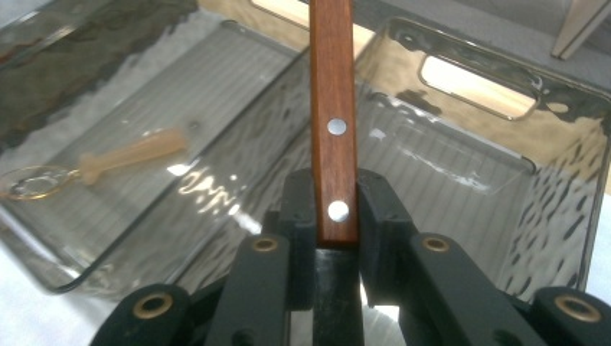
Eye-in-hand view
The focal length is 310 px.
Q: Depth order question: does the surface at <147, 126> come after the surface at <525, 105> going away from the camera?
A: Yes.
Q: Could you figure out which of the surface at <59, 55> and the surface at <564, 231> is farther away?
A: surface at <59, 55>
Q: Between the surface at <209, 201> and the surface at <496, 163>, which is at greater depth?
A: surface at <496, 163>
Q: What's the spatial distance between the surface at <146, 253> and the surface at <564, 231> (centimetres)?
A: 23.0
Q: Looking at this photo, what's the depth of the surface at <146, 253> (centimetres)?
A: 17.0
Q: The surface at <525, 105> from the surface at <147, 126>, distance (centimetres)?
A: 30.1
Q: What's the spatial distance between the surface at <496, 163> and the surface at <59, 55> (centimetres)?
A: 34.2
